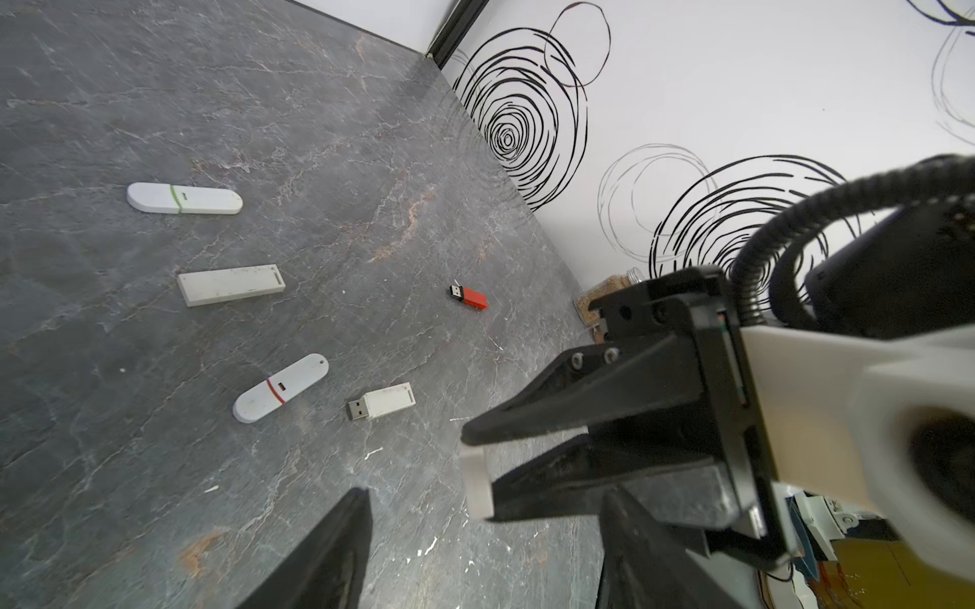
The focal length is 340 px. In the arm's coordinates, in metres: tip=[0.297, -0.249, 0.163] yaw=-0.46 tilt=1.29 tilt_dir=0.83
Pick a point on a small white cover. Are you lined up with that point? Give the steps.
Small white cover: pixel (478, 483)
Where the gripper would land if lowered vertically: (465, 506)
Gap right in the picture ≈ 0.003 m
Gap up in the picture ≈ 0.006 m
Picture right, in the arm's axes = (cos(yaw), sin(yaw)) = (cos(-0.46), sin(-0.46)) = (0.896, -0.444)
Picture up, in the arm's axes = (-sin(yaw), cos(yaw)) = (0.444, 0.896)
Move = gap right × picture right + gap up × picture up = 0.003 × (0.896, -0.444) + 0.006 × (0.444, 0.896) = (0.005, 0.004) m
Target = tip + move = (0.297, -0.249) + (0.005, 0.004) = (0.302, -0.245) m
Length of the move = √(0.005² + 0.004²) = 0.006 m
Lined up (within 0.02 m)? 0.006 < 0.02, so yes
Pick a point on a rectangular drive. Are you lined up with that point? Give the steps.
Rectangular drive: pixel (232, 285)
Where the gripper would land if lowered vertically: (465, 506)
Gap right in the picture ≈ -0.082 m
Gap up in the picture ≈ 0.130 m
Picture right, in the arm's axes = (cos(yaw), sin(yaw)) = (cos(-0.46), sin(-0.46)) = (0.896, -0.444)
Picture up, in the arm's axes = (-sin(yaw), cos(yaw)) = (0.444, 0.896)
Move = gap right × picture right + gap up × picture up = -0.082 × (0.896, -0.444) + 0.130 × (0.444, 0.896) = (-0.016, 0.153) m
Target = tip + move = (0.297, -0.249) + (-0.016, 0.153) = (0.281, -0.096) m
Length of the move = √((-0.016)² + 0.153²) = 0.154 m
Lined up (within 0.02 m)? 0.154 ≥ 0.02, so no
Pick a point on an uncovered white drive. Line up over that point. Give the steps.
Uncovered white drive: pixel (379, 402)
Where the gripper would land if lowered vertically: (465, 506)
Gap right in the picture ≈ 0.033 m, after correcting for the viewing angle (in raw pixels, the point is left of the landing spot)
Gap up in the picture ≈ 0.092 m
Picture right, in the arm's axes = (cos(yaw), sin(yaw)) = (cos(-0.46), sin(-0.46)) = (0.896, -0.444)
Picture up, in the arm's axes = (-sin(yaw), cos(yaw)) = (0.444, 0.896)
Move = gap right × picture right + gap up × picture up = 0.033 × (0.896, -0.444) + 0.092 × (0.444, 0.896) = (0.070, 0.068) m
Target = tip + move = (0.297, -0.249) + (0.070, 0.068) = (0.367, -0.181) m
Length of the move = √(0.070² + 0.068²) = 0.098 m
Lined up before the move (within 0.02 m)? 0.098 ≥ 0.02, so no
